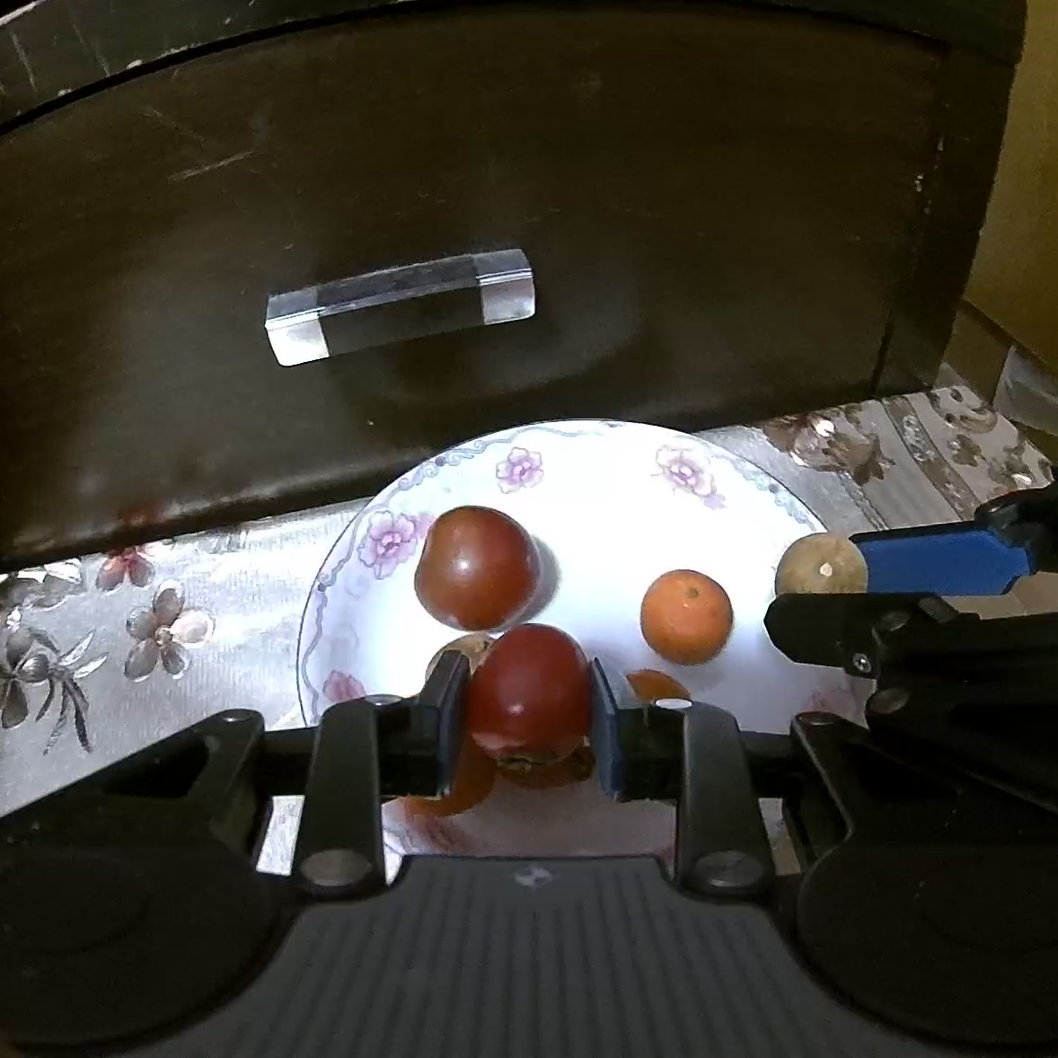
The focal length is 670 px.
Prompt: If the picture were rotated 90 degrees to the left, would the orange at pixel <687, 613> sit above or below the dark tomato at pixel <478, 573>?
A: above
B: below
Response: A

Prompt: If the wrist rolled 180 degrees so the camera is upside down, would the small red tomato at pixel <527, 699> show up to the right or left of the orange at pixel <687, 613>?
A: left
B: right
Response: B

